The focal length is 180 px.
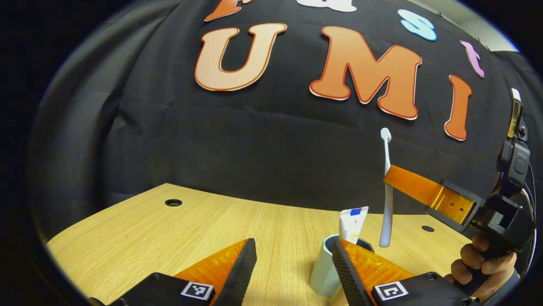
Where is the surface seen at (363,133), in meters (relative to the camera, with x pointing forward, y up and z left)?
(0.500, 0.075, -0.281)

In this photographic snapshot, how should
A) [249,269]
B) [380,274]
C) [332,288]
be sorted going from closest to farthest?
[380,274]
[249,269]
[332,288]

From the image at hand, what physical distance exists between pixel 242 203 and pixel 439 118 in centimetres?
78.9

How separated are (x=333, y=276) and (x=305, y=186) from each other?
0.375 m

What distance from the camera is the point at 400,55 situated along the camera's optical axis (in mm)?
437

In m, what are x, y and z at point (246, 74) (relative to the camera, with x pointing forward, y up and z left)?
(0.518, 0.282, 0.085)

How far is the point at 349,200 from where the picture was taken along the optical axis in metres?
0.529

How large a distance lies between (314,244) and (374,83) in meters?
0.560

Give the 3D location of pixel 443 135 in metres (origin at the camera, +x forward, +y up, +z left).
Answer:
(0.435, 0.104, -0.632)

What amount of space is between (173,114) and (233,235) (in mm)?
502

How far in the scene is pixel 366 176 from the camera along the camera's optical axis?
0.513 metres

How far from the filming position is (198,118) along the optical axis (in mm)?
557

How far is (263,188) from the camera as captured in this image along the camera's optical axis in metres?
0.560

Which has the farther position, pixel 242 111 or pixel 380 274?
pixel 242 111

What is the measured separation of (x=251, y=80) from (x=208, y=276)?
0.556 meters

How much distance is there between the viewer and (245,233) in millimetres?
363

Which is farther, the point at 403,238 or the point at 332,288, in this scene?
the point at 403,238

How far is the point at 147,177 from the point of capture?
23.96 inches

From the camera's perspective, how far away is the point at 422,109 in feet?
1.477

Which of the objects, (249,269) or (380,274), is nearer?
(380,274)

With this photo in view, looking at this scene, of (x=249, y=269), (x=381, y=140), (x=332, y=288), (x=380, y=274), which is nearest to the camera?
(x=380, y=274)

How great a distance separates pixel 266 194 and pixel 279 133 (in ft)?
0.736

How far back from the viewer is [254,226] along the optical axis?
40.4 centimetres
